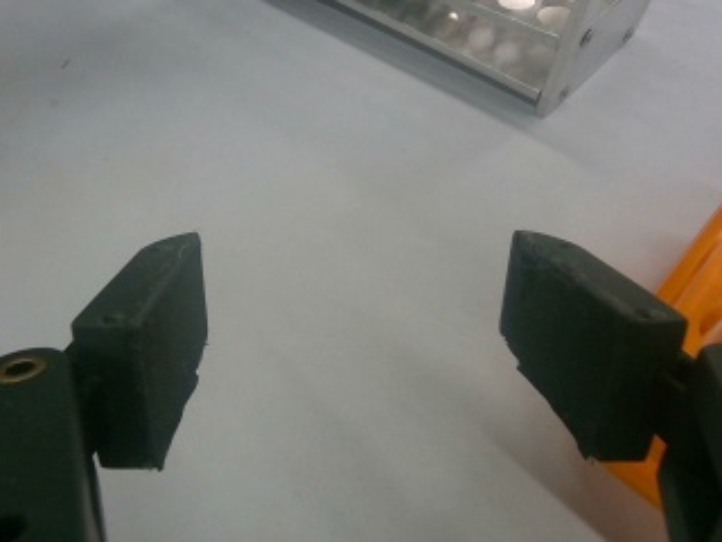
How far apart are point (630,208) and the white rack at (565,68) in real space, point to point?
0.075 m
